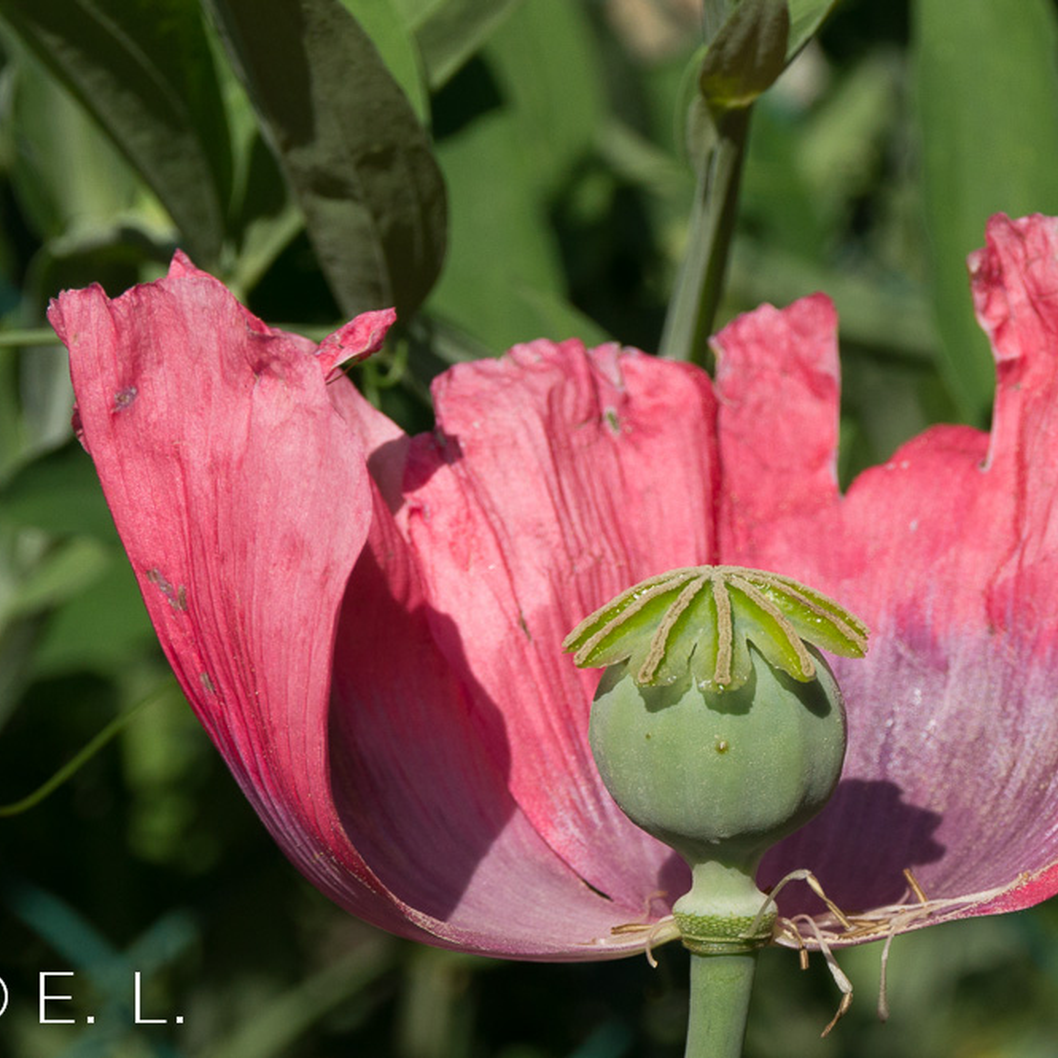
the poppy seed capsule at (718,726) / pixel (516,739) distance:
0.032 m
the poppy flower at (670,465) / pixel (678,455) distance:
0.001 m
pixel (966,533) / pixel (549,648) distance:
0.039 m
